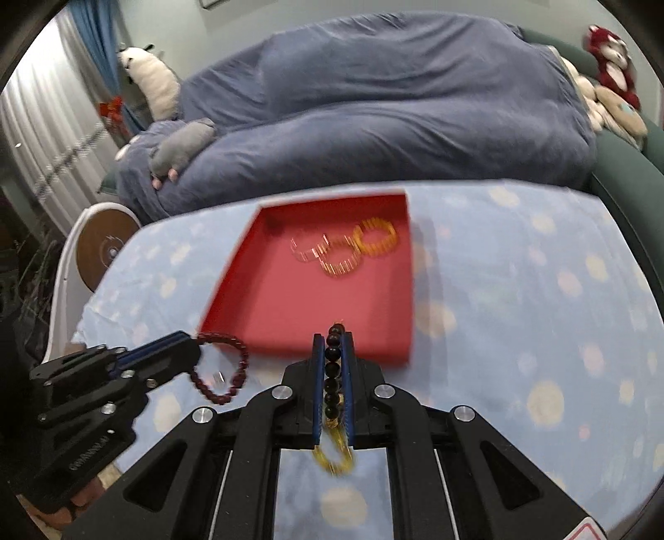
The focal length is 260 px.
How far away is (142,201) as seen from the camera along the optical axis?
3.375 feet

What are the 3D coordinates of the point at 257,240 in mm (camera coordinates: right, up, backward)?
(-123, 63, -400)

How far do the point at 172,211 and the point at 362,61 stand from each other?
3.765ft

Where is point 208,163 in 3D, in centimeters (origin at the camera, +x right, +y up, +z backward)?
(-55.4, 51.2, -95.8)

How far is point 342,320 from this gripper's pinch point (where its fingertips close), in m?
0.17

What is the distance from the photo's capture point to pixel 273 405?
7.1cm

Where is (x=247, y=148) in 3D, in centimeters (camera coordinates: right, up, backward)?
(-35.9, 54.9, -93.3)

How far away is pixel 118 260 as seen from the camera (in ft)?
1.90

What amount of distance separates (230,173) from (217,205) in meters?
0.15

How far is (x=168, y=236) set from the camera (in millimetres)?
550

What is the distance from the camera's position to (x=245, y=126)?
117.5cm

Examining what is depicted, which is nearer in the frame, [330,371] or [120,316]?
[330,371]

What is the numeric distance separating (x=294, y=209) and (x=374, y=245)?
0.14m

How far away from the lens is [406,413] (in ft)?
0.22

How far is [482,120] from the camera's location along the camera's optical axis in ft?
2.19

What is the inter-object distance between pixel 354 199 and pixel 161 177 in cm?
116.3

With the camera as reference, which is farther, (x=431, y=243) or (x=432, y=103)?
(x=432, y=103)

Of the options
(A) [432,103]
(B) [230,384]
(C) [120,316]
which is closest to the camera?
(B) [230,384]

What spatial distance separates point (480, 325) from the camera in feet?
0.81

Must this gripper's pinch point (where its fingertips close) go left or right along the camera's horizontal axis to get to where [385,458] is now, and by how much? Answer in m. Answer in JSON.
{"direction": "right", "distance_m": 0.047}

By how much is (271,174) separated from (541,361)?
94.1cm

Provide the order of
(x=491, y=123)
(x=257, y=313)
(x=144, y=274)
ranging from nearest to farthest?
(x=257, y=313), (x=144, y=274), (x=491, y=123)

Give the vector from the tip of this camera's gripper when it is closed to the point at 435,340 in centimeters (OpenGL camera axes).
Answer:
(10.6, -2.8, -12.3)

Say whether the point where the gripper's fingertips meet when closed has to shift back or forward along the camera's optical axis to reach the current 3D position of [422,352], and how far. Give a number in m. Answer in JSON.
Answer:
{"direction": "forward", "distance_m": 0.119}

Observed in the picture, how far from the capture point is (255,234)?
399 mm

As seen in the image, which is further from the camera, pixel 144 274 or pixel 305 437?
pixel 144 274

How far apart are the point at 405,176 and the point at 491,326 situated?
2.252 ft
